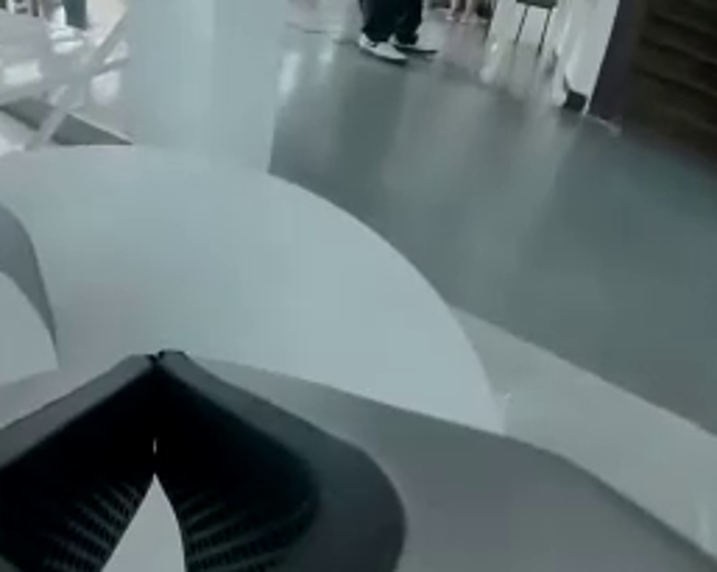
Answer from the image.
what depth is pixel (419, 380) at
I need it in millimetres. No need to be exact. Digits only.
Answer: 267
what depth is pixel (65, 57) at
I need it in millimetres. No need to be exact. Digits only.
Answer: 643
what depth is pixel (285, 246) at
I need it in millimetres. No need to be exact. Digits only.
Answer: 315
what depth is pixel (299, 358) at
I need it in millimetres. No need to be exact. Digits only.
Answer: 257
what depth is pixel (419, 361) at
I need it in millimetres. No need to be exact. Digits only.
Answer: 277
